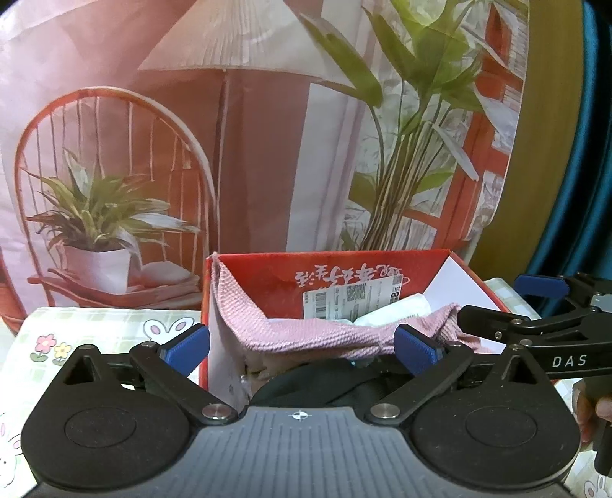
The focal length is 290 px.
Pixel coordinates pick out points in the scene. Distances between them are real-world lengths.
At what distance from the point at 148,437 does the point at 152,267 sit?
0.426 m

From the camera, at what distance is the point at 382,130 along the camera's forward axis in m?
0.381

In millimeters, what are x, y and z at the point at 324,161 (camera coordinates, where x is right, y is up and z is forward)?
(34, 140, 394)

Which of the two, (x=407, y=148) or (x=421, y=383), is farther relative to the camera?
(x=407, y=148)

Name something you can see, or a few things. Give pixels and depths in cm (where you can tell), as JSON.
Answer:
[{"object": "pink cloth", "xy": [306, 333]}, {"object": "red box", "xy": [268, 276], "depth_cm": 30.1}]

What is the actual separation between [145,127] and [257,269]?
23.9cm

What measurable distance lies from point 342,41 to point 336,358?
14.59 inches

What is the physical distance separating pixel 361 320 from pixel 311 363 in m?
0.114

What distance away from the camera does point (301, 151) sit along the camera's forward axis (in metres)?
0.376

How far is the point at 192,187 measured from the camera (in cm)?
36.5

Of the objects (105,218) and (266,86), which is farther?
(105,218)

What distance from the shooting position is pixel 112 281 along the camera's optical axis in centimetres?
40.7

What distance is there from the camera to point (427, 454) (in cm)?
4.3

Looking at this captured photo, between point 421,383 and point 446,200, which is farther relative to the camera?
point 446,200

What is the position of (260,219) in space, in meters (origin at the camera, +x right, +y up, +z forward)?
(-0.060, 0.060, 0.429)

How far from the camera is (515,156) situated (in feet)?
1.460

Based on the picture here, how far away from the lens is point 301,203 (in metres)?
0.431

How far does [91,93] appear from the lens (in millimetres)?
260
